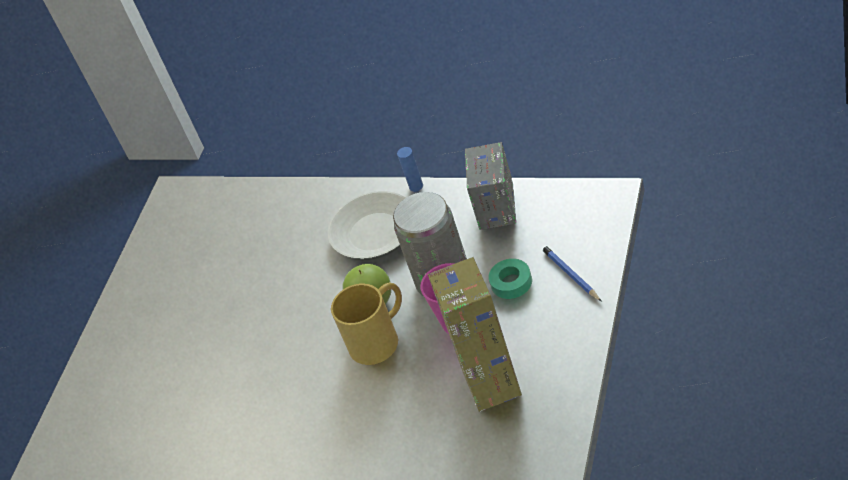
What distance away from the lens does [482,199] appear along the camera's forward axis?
216.9 centimetres

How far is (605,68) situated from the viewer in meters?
3.485

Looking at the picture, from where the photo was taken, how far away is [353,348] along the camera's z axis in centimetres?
206.6

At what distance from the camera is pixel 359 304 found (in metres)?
2.099

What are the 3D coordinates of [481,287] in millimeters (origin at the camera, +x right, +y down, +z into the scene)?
(75, 62, 1842)

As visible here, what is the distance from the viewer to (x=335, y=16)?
389.5cm

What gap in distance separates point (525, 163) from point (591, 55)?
1.279 feet

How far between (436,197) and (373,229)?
229mm

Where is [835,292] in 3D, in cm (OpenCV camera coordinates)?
(82.9, 10.6, 286.1)

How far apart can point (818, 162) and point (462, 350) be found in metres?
1.504

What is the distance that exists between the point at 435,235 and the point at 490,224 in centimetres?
19.0

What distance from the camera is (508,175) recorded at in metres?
2.215

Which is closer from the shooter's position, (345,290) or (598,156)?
(345,290)

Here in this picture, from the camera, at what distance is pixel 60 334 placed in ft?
10.853

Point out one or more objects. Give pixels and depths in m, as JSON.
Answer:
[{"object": "box", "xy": [490, 186], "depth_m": 2.150}]

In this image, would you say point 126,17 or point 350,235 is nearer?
point 350,235

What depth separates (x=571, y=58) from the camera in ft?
11.618

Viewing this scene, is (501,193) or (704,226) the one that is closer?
(501,193)
